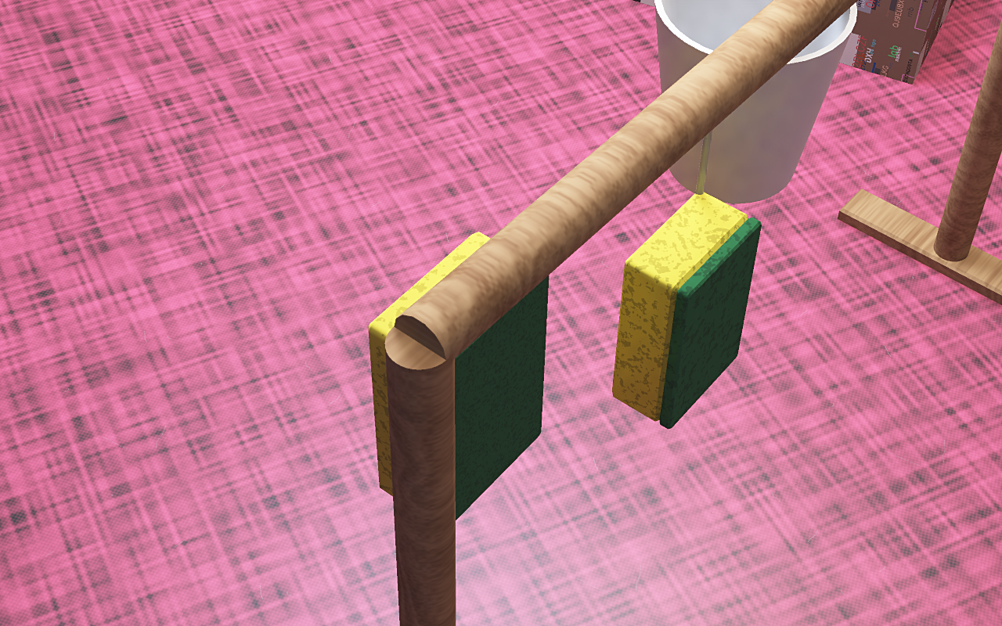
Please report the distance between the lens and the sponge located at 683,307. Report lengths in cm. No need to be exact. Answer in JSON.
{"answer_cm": 66}
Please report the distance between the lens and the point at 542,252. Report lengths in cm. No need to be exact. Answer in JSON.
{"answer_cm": 58}
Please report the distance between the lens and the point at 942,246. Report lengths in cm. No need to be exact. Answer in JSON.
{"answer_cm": 111}
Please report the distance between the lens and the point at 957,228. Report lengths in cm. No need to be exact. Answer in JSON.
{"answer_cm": 109}
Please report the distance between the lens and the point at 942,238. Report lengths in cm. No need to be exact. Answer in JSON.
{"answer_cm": 111}
